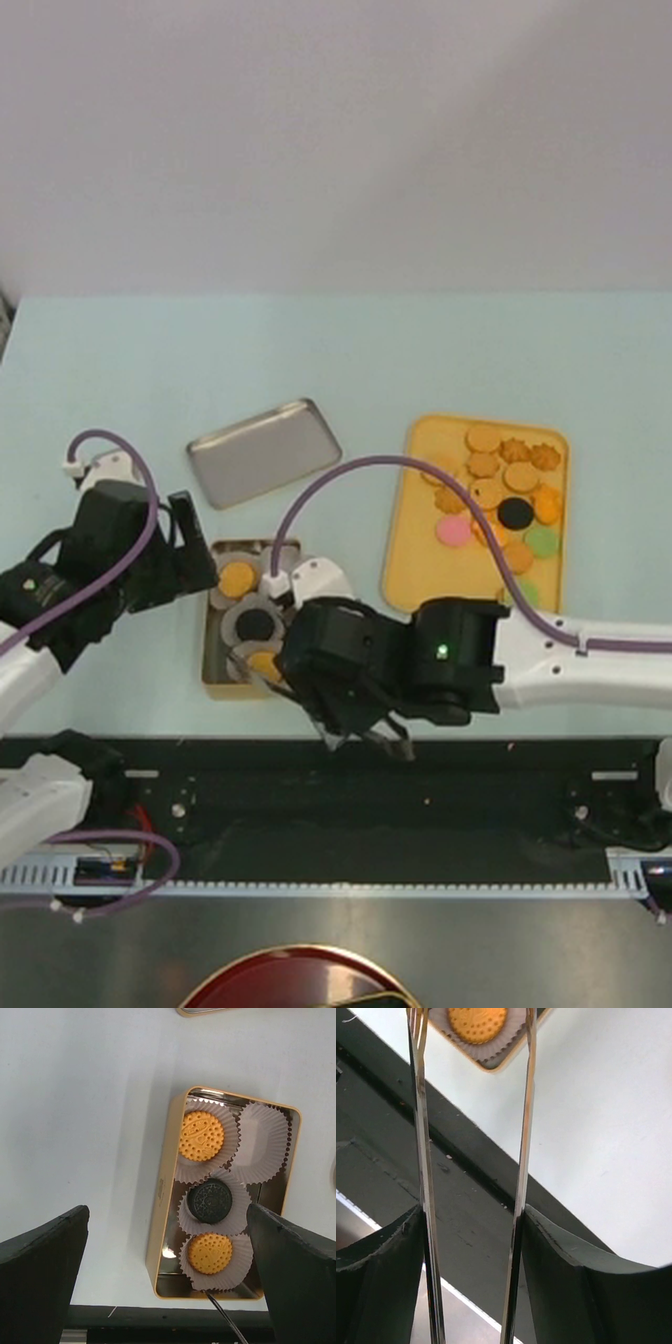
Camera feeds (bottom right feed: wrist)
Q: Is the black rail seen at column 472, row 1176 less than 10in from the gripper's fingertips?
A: yep
